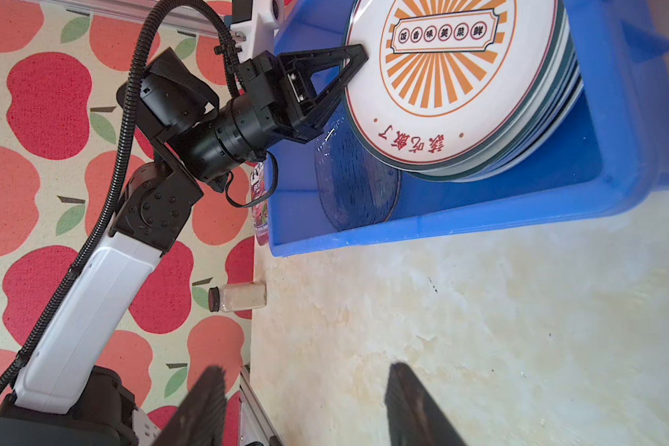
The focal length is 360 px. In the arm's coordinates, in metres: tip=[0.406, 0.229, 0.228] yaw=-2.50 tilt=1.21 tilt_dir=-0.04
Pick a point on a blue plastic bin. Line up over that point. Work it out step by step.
Blue plastic bin: pixel (615, 153)
Spot straight below the gripper: (300, 384)
Gap right in the image ≈ 0.029 m
Gap up in the image ≈ 0.062 m
Image right, in the arm's axes = (cos(yaw), sin(yaw)) = (cos(-2.50), sin(-2.50)) = (-0.801, -0.598)
Image up, in the arm's axes = (-sin(yaw), cos(yaw)) = (0.598, -0.801)
Move = gap right · image right + gap up · image up = 0.029 · (-0.801, -0.598) + 0.062 · (0.598, -0.801) = (0.014, -0.067) m
Target = tip + move = (0.406, 0.229) + (0.014, -0.067) = (0.420, 0.162) m
Length of the move = √(0.014² + (-0.067)²) = 0.068 m
Lined up to begin with (within 0.02 m)? 0.068 ≥ 0.02, so no
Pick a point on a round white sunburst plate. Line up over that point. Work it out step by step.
Round white sunburst plate: pixel (457, 21)
Spot straight below the gripper: (300, 384)
Gap right in the image ≈ -0.074 m (measured parallel to the ground, though from here the point appears right of the landing spot)
Gap up in the image ≈ 0.181 m
Image right, in the arm's axes = (cos(yaw), sin(yaw)) = (cos(-2.50), sin(-2.50)) = (-0.801, -0.598)
Image up, in the arm's axes = (-sin(yaw), cos(yaw)) = (0.598, -0.801)
Move = gap right · image right + gap up · image up = -0.074 · (-0.801, -0.598) + 0.181 · (0.598, -0.801) = (0.168, -0.101) m
Target = tip + move = (0.406, 0.229) + (0.168, -0.101) = (0.574, 0.128) m
Length of the move = √(0.168² + (-0.101)²) = 0.196 m
Lined up to begin with (within 0.02 m)? 0.196 ≥ 0.02, so no
